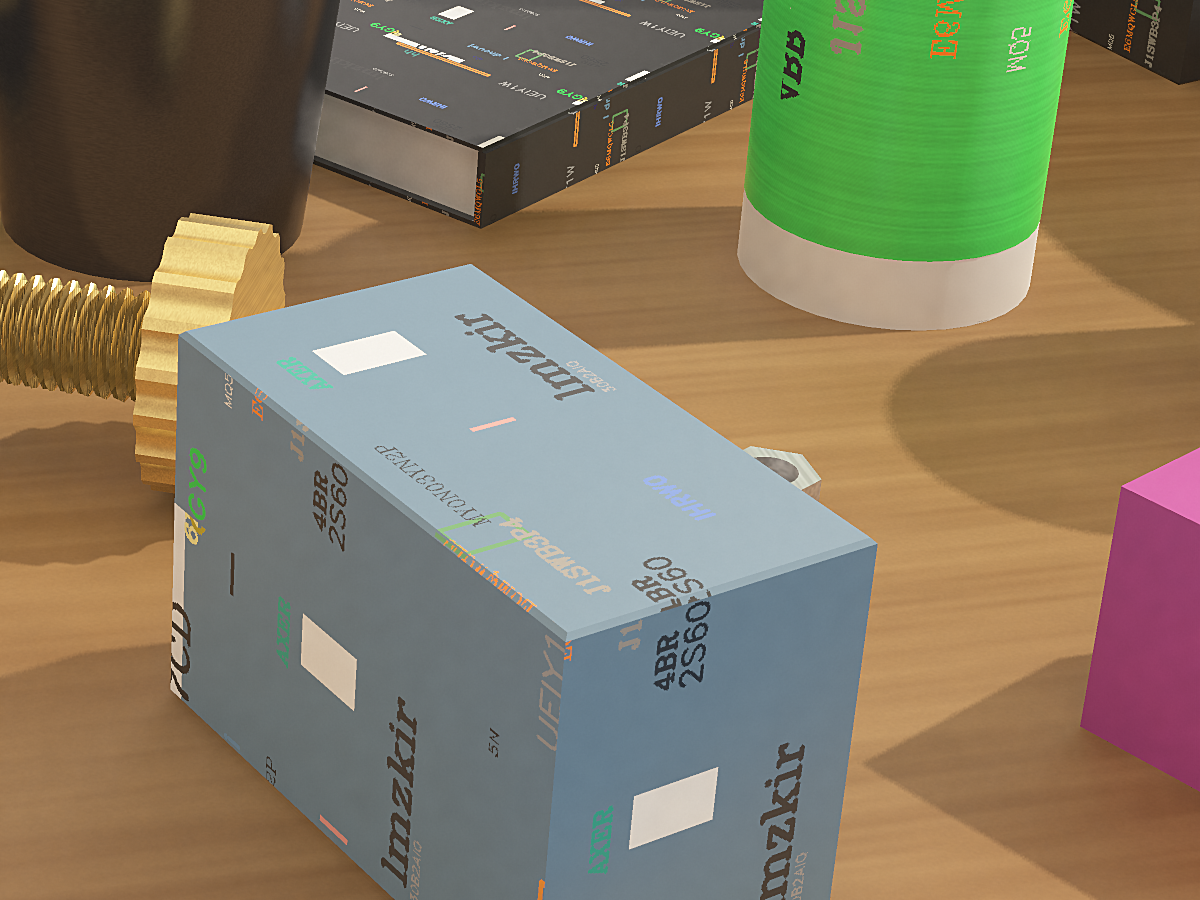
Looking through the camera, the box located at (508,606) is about 18 inches away.
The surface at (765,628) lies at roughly 18 inches from the camera.
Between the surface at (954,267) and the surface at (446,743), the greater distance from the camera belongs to the surface at (954,267).
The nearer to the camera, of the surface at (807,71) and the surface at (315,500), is the surface at (315,500).
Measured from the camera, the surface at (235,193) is 26 inches away.
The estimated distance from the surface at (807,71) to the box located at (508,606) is 9 inches.
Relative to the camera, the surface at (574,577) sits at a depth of 18 inches.
